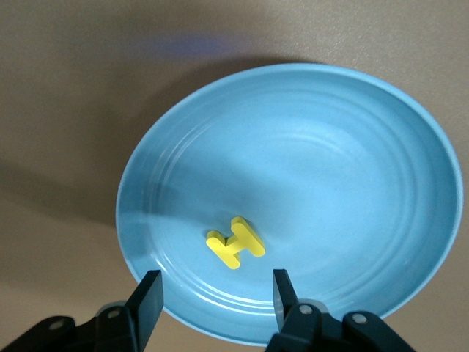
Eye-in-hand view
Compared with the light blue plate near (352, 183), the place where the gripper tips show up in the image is lower.
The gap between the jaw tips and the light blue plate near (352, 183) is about 99 millimeters.
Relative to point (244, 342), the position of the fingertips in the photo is higher.
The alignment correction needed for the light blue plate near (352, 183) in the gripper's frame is 81 millimeters to the right and 54 millimeters up.
